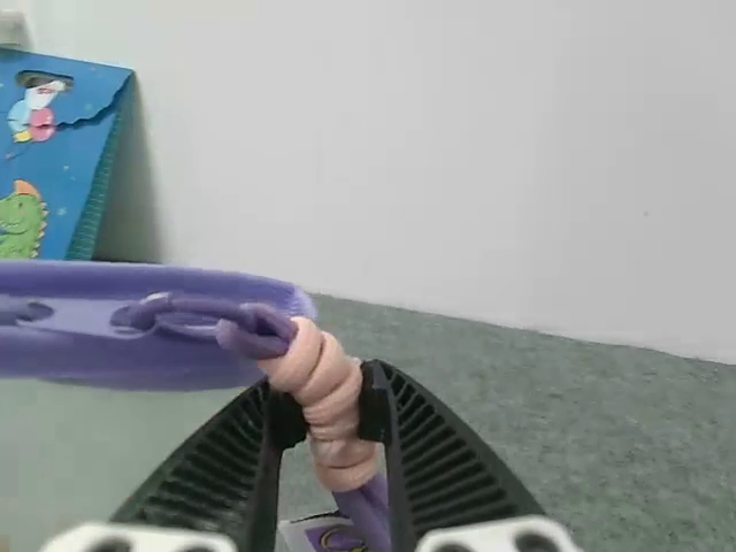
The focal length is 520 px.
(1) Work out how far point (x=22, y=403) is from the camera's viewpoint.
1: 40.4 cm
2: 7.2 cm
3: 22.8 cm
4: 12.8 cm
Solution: 1
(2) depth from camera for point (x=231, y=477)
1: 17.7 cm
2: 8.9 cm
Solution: 2
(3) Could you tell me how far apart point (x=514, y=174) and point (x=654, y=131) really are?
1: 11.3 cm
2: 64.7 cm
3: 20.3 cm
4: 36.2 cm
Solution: 1
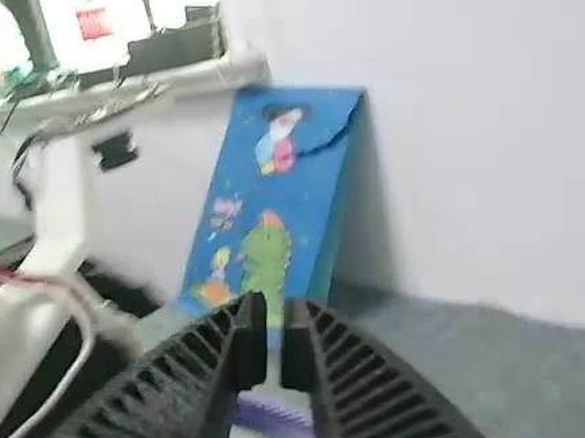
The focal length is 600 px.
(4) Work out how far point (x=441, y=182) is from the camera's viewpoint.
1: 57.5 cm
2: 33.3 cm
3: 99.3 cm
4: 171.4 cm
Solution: 1
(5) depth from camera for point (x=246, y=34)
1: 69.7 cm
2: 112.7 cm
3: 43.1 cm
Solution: 1
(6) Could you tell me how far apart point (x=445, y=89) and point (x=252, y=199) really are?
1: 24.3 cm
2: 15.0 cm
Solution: 1
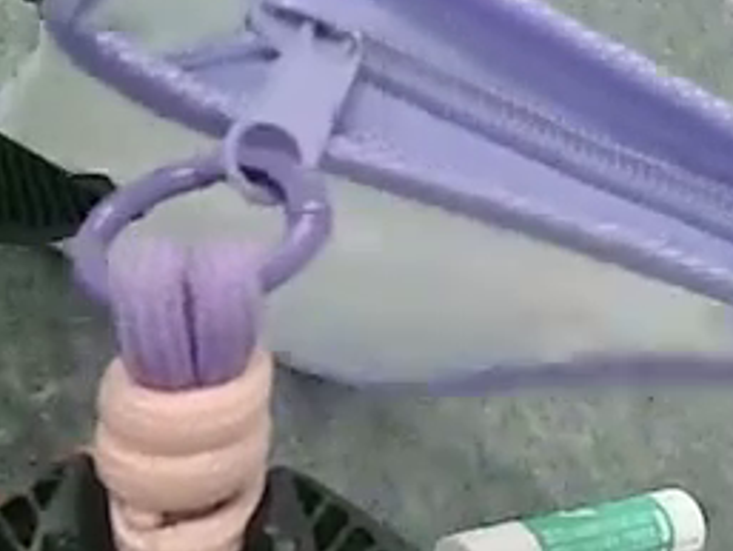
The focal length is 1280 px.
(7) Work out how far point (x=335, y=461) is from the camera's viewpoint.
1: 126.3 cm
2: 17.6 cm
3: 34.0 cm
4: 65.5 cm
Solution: 3
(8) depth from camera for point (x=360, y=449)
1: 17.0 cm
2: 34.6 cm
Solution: 2
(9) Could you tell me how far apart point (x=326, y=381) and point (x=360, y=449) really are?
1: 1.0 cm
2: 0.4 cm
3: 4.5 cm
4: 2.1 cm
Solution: 4
